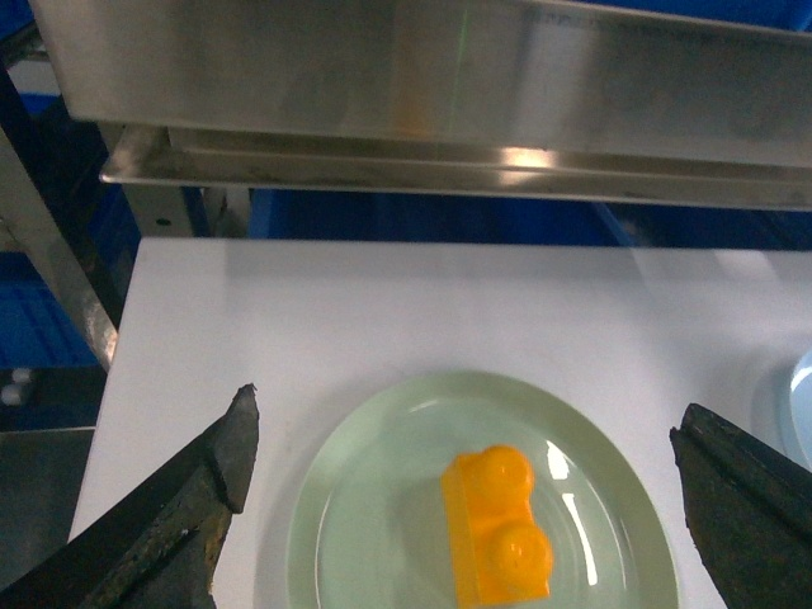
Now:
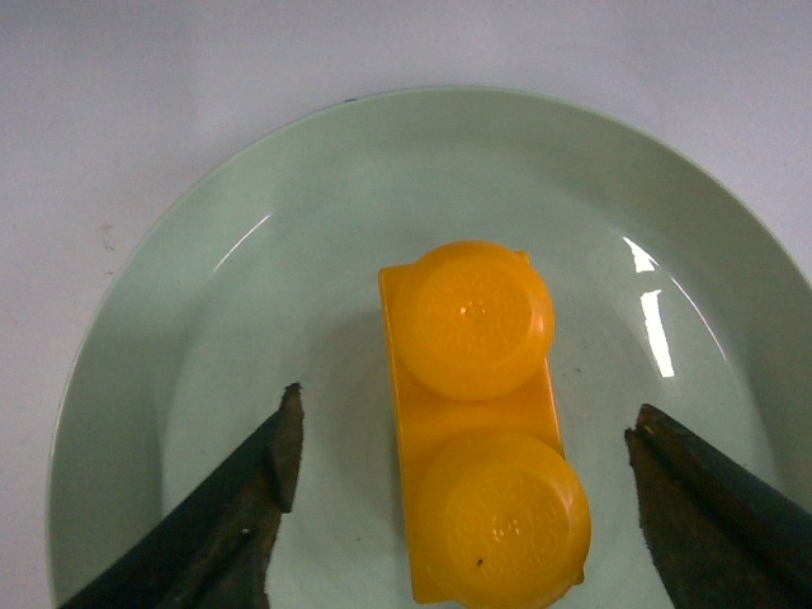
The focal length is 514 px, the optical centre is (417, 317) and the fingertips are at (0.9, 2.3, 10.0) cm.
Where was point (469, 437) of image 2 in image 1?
[501, 525]
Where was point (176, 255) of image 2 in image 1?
[339, 443]
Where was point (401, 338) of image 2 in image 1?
[479, 480]
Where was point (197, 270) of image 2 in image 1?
[346, 452]
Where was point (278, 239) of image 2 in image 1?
[383, 437]
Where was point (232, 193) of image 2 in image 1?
[367, 414]
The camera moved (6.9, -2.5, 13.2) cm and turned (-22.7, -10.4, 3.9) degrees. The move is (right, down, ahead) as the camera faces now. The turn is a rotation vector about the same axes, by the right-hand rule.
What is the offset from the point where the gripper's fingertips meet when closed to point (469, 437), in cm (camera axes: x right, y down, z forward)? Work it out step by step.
Match in image 1: (501, 525)
Lens distortion: small
Without the rotation = (501, 525) rotated by (22.7, 10.4, -3.9) degrees = (599, 306)
Parallax in y = 306 - 437 = -131 px
Pixels from centre = 306 - 317 = -11 px
Depth = (focal length * move down - pixels from centre * move ahead) / parallax = (514 * (-2.5) - (-11) * 13.2) / (-131) = (-1285 - (-145.2)) / (-131) = -1139.8 / (-131) = 8.7 cm
Right of the camera = (x - centre x) * depth / focal length = (469 - 417) * 8.7 / 514 = 0.9 cm
Down from the camera = (y - centre y) * depth / focal length = (437 - 317) * 8.7 / 514 = 2.0 cm
Offset = (right, down, depth) - fingertips = (0.9, 2.0, 8.7) - (0.9, 2.3, 10.0) = (0.0, -0.3, -1.3) cm
Between the fingers? yes
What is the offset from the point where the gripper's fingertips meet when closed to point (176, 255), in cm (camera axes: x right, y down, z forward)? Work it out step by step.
Match in image 1: (339, 443)
Lens distortion: small
Without the rotation = (339, 443) rotated by (22.7, 10.4, -3.9) degrees = (436, 237)
Parallax in x = 436 - 176 = 260 px
Pixels from centre = 436 - 417 = 19 px
Depth = (focal length * move right - pixels from centre * move ahead) / parallax = (514 * 6.9 - 19 * 13.2) / 260 = (3546.6 - 250.8) / 260 = 3295.8 / 260 = 12.7 cm
Right of the camera = (x - centre x) * depth / focal length = (176 - 417) * 12.7 / 514 = -6.0 cm
Down from the camera = (y - centre y) * depth / focal length = (255 - 317) * 12.7 / 514 = -1.5 cm
Offset = (right, down, depth) - fingertips = (-6.0, -1.5, 12.7) - (0.9, 2.3, 10.0) = (-6.9, -3.8, 2.7) cm
Between the fingers? no
